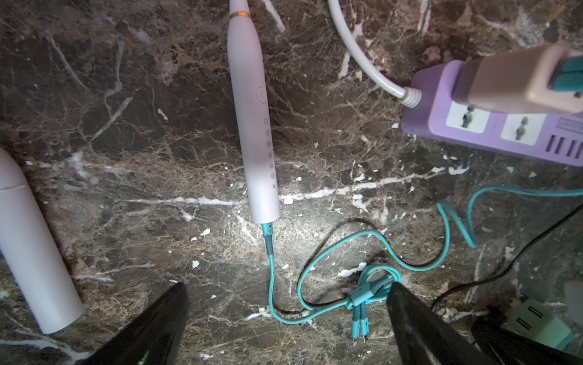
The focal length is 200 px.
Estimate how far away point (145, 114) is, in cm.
15.4
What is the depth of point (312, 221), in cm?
19.0
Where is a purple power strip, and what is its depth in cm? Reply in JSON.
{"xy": [472, 126], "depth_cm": 15.4}
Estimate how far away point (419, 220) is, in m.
0.202
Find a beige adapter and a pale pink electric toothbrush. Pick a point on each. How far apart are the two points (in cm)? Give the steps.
Beige adapter: pixel (520, 82), depth ≈ 10.7 cm
Pale pink electric toothbrush: pixel (252, 126), depth ≈ 14.5 cm
Gap across the image ≈ 14.7 cm
Depth gap = 14.5 − 10.7 = 3.8 cm
Straight-line distance = √(gap across the image² + depth gap²) = √(14.7² + 3.8²) = 15.2 cm
